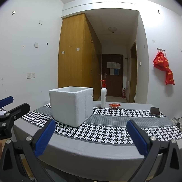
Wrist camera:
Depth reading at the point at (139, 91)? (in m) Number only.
1.777
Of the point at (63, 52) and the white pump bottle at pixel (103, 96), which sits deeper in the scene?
point at (63, 52)
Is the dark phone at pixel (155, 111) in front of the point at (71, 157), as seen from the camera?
No
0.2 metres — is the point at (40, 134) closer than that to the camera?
Yes
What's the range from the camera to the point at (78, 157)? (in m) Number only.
0.211
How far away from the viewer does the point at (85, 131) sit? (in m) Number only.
0.339
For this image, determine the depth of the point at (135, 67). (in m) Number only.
2.597
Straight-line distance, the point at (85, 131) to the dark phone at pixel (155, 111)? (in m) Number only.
0.507
